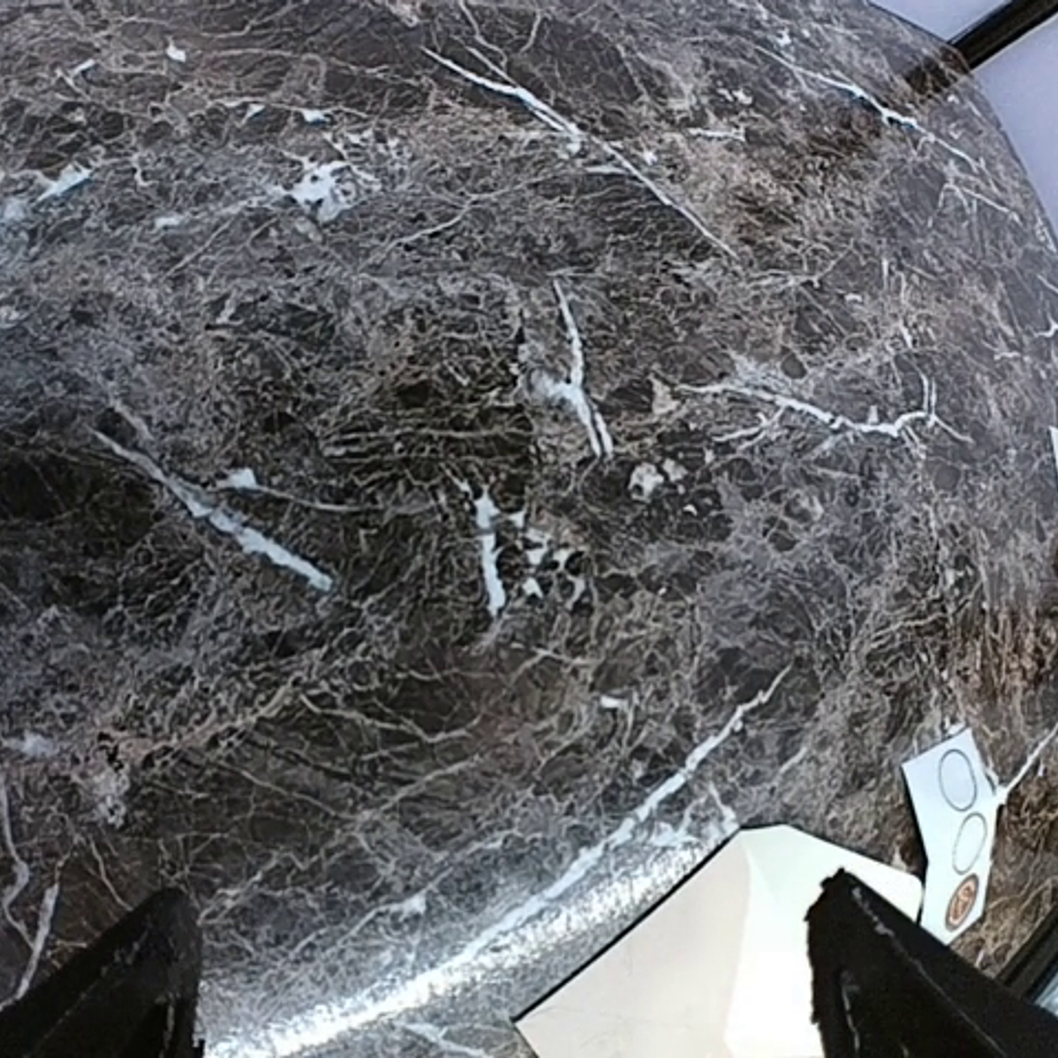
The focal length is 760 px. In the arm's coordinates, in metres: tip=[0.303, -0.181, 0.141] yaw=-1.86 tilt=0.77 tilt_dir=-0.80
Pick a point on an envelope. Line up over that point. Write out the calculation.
Envelope: pixel (708, 979)
Where the gripper would land: (317, 814)
Offset right in the picture ≈ 0.144 m
Offset up in the picture ≈ -0.078 m
Picture right, in the arm's axes = (cos(yaw), sin(yaw)) = (cos(-1.86), sin(-1.86)) = (-0.285, -0.958)
Picture up, in the arm's axes = (-sin(yaw), cos(yaw)) = (0.958, -0.285)
Move = offset right × picture right + offset up × picture up = 0.144 × (-0.285, -0.958) + (-0.078) × (0.958, -0.285) = (-0.116, -0.116) m
Goal = tip + move = (0.303, -0.181) + (-0.116, -0.116) = (0.187, -0.297) m
Distance to move = √((-0.116)² + (-0.116)²) = 0.164 m
Lined up before moving (within 0.02 m)? 0.164 ≥ 0.02, so no
